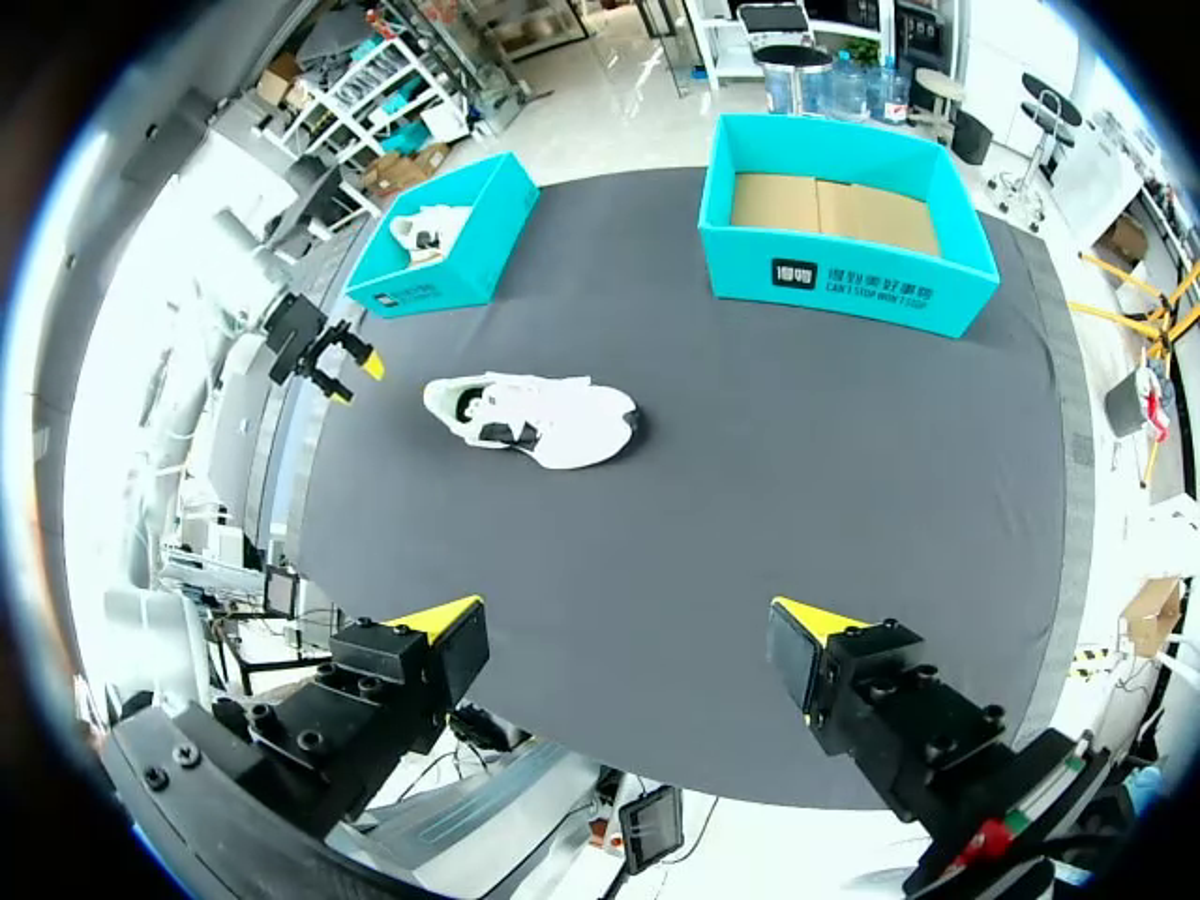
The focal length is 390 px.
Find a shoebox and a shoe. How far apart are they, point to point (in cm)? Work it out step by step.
Shoebox: at (839, 216), depth ≈ 47.1 cm
Shoe: at (572, 422), depth ≈ 46.6 cm
Gap across the image ≈ 52.6 cm
Depth gap = 47.1 − 46.6 = 0.5 cm
Straight-line distance = √(gap across the image² + depth gap²) = √(52.6² + 0.5²) = 52.6 cm
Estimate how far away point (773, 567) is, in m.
0.417
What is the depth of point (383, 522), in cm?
62.0
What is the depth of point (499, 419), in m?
0.482
